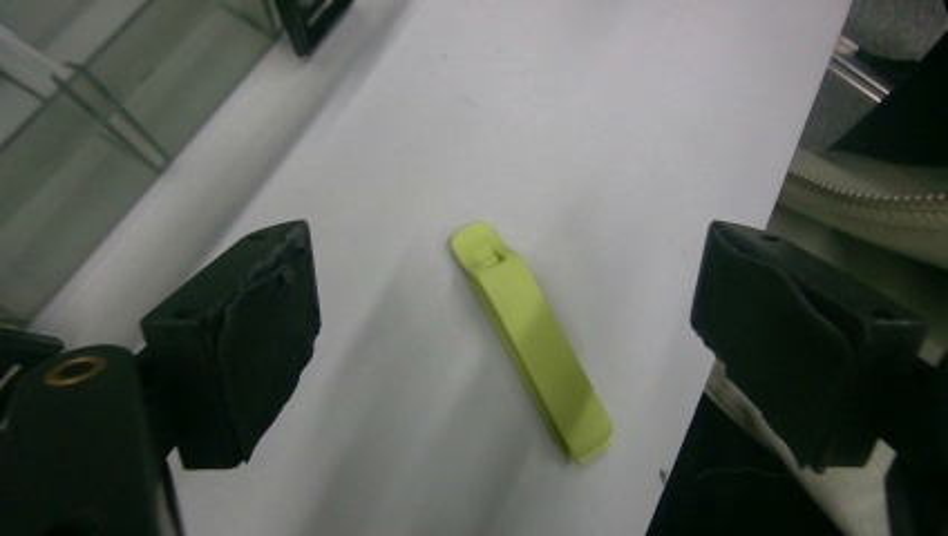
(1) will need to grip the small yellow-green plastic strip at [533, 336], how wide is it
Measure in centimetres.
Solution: 1.5 centimetres or so.
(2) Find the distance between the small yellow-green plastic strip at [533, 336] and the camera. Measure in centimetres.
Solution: Roughly 12.2 centimetres.
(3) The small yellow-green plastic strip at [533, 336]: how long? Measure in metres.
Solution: 0.067 metres.
